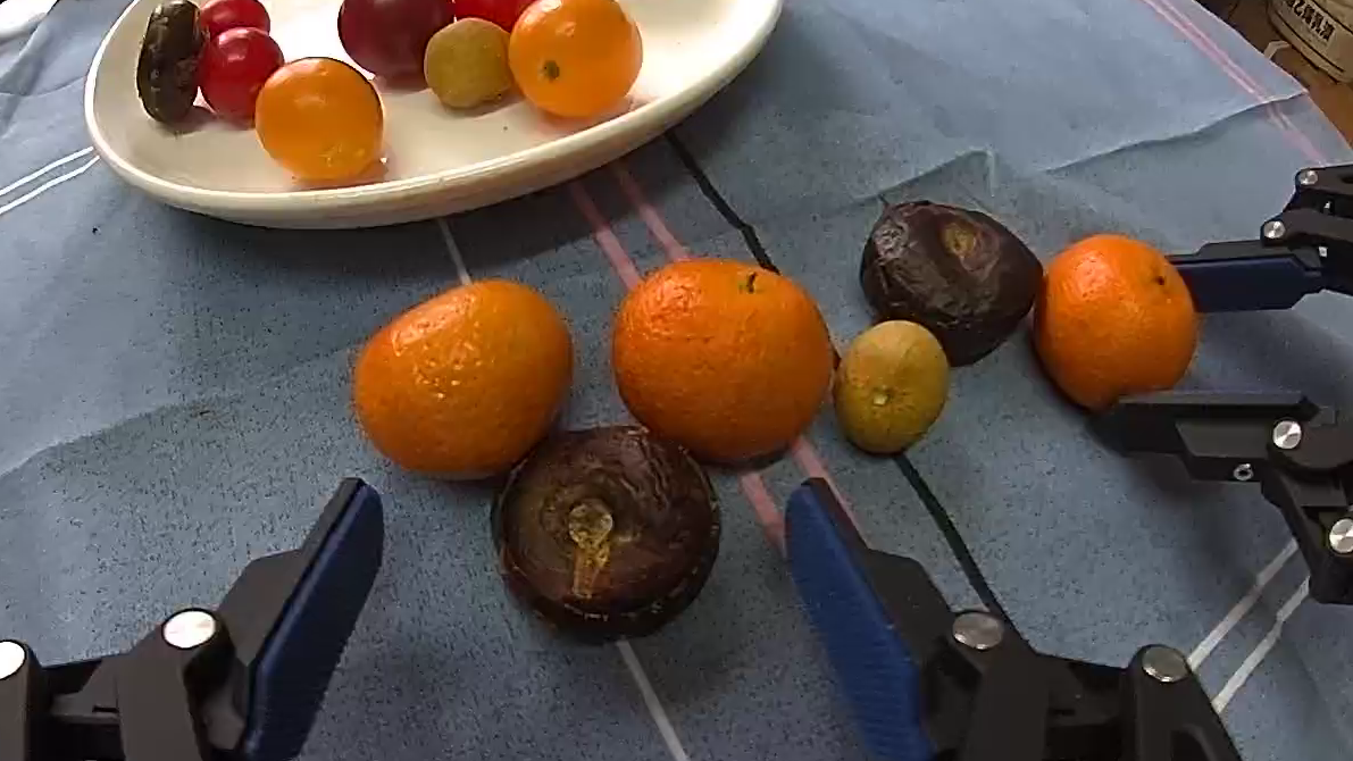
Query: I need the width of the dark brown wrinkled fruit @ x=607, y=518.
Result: Best guess: 39 millimetres.
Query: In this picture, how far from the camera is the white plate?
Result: About 226 millimetres from the camera.
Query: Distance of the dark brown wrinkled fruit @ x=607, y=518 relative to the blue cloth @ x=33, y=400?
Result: I'd say 165 millimetres.
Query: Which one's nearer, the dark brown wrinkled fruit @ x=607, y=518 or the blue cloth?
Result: Closer: the dark brown wrinkled fruit
